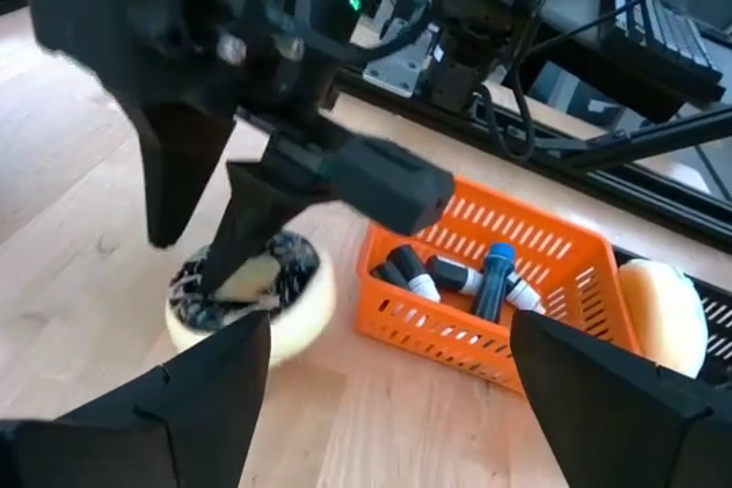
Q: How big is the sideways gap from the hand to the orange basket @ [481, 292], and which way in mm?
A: 70mm right
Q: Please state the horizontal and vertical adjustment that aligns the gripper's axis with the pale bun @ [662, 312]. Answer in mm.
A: 149mm right, 51mm down
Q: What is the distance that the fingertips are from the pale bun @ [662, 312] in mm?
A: 187mm
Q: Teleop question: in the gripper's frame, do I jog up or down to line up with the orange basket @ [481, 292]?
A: down
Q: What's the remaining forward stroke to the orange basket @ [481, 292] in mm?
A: 146mm
